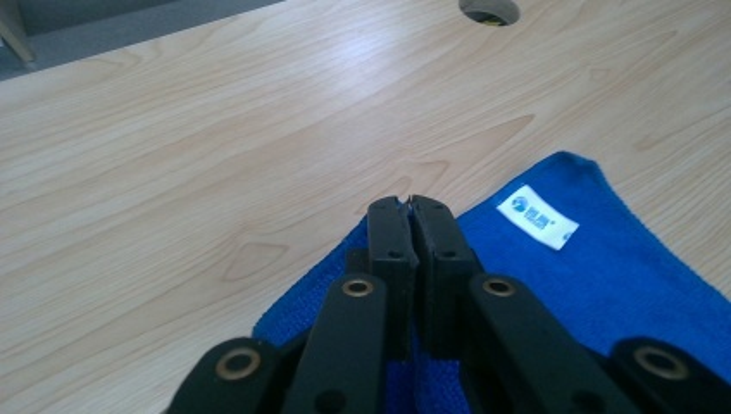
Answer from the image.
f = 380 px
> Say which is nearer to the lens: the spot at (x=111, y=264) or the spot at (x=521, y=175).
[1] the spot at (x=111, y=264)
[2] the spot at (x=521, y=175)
1
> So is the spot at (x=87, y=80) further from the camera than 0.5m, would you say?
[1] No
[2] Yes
1
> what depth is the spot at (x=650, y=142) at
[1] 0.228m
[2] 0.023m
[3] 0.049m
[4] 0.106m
1
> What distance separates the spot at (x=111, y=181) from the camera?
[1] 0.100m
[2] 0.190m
2
